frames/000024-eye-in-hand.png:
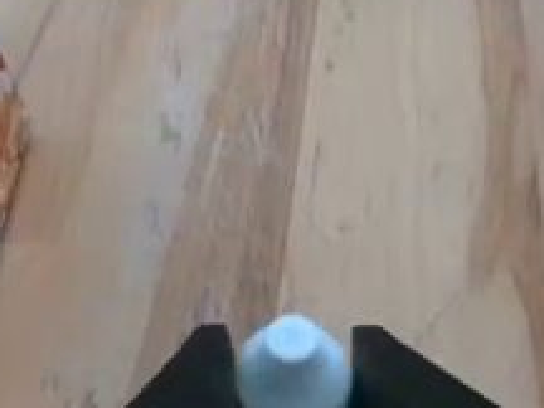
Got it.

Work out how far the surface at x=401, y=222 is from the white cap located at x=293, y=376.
2.8 inches
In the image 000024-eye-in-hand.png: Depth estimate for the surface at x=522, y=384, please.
5.3 inches
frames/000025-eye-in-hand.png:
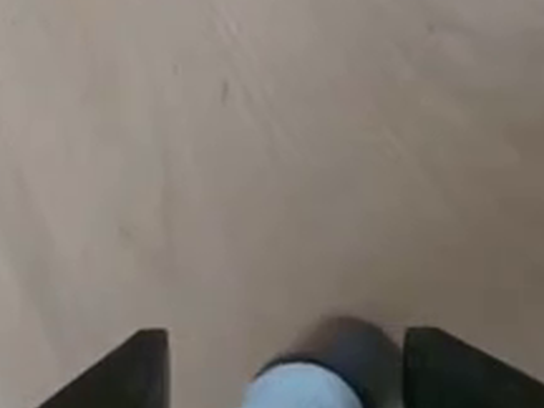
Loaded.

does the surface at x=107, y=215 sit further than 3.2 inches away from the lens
yes
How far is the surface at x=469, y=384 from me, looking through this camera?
3.4 inches
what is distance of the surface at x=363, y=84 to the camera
4.9 inches
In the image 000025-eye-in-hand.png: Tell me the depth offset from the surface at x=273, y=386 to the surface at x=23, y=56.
1.7 inches
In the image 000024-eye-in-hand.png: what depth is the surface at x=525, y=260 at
5.9 inches
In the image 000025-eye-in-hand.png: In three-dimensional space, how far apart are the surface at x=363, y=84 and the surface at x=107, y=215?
2.0 inches
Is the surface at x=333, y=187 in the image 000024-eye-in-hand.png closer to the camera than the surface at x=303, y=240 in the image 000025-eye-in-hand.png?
no
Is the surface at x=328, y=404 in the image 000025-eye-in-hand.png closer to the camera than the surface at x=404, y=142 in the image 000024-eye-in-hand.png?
yes
